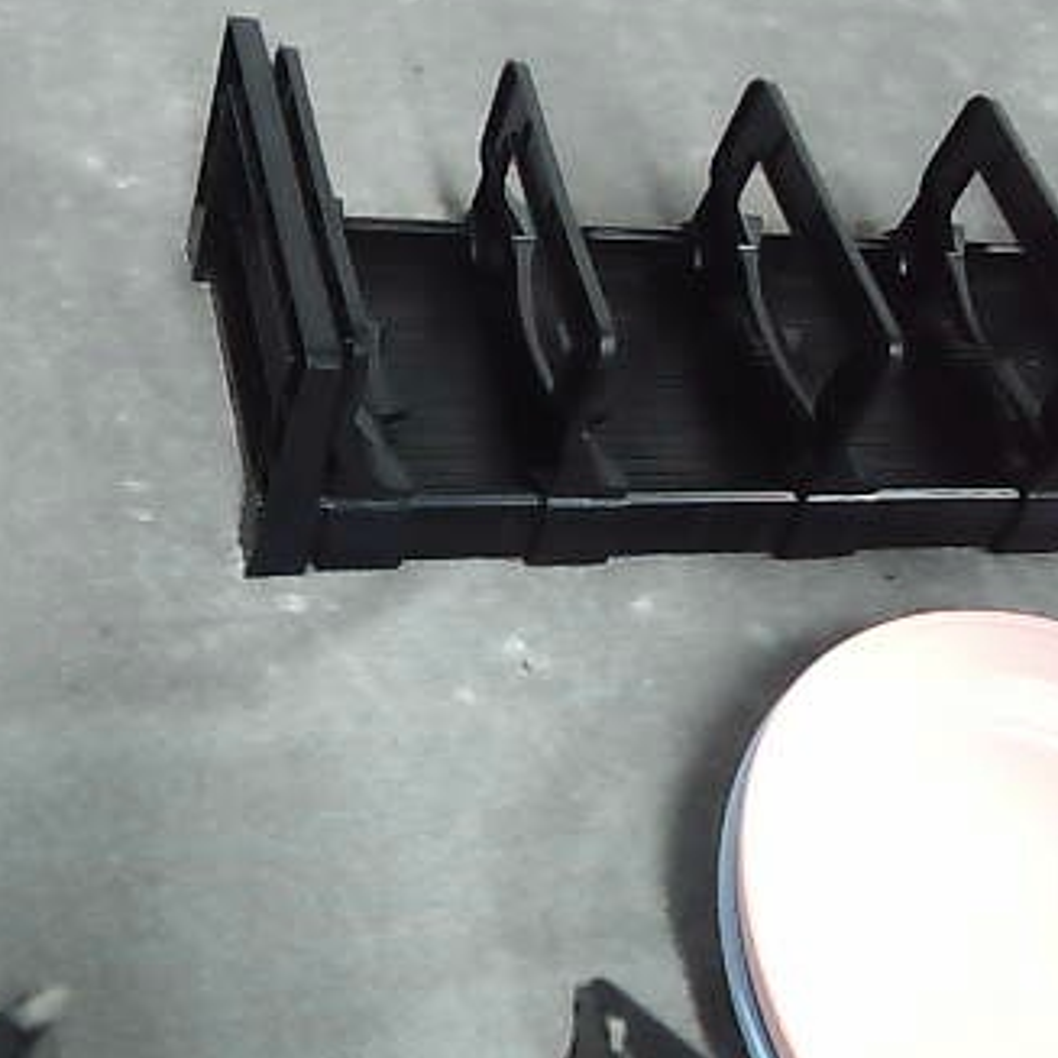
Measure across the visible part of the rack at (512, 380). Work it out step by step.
Real size ≈ 13.0 cm
Opposite edges: (758, 82), (758, 551)
Size in pixels = 551 - 82 = 469 px
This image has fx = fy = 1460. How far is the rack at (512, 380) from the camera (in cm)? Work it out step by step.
Depth = focal length × real size / size in pixels = 1460 × 13.0 / 469 = 40.5 cm
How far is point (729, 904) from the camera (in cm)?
33.4
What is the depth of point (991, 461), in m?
0.441
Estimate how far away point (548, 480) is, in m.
0.385
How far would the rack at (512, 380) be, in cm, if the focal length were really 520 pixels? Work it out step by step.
Depth = focal length × real size / size in pixels = 520 × 13.0 / 469 = 14.4 cm
